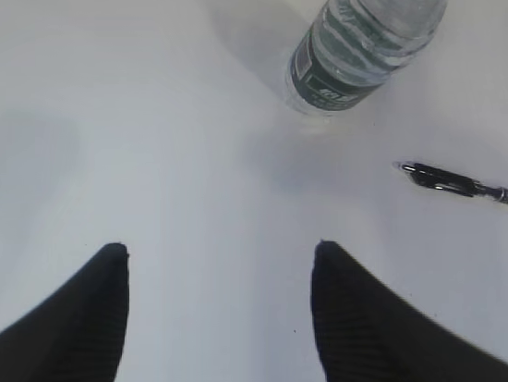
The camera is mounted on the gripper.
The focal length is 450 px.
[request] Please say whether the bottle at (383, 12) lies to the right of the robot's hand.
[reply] yes
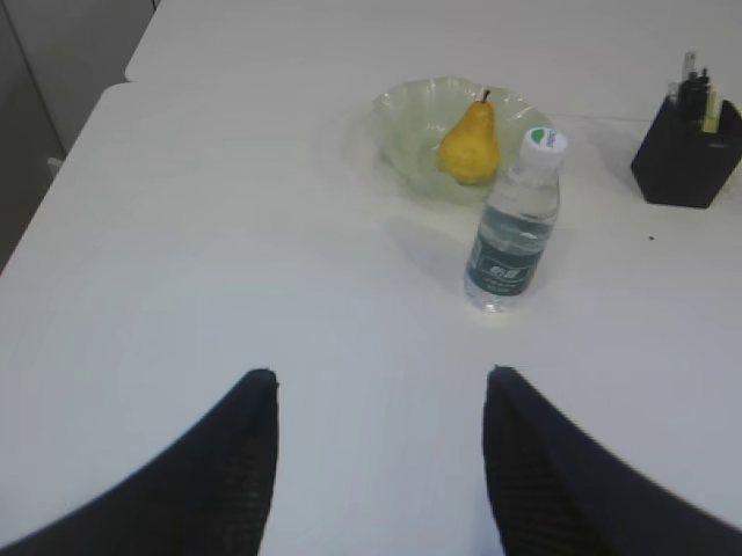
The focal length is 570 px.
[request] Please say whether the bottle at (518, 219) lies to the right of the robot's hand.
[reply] yes
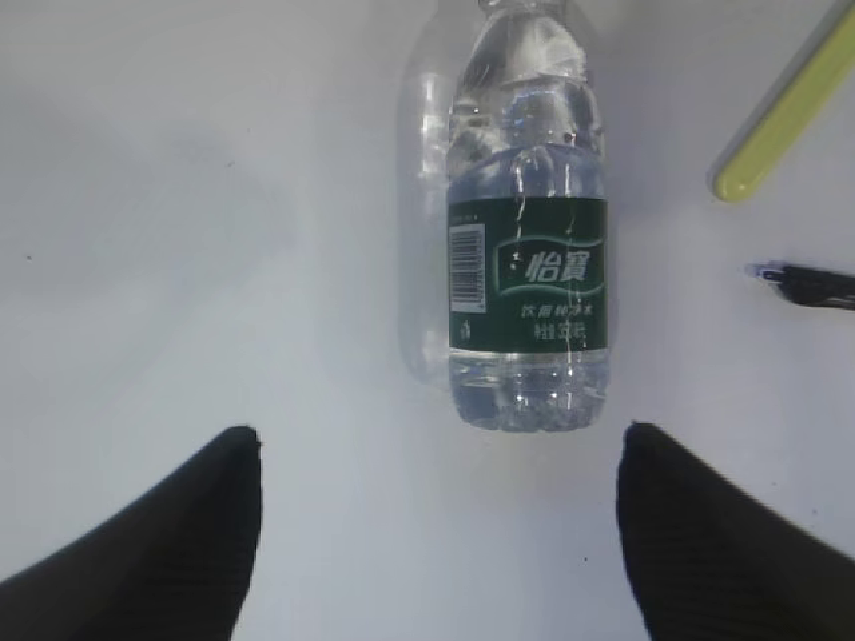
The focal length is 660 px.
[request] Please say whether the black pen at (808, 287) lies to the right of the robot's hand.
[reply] yes
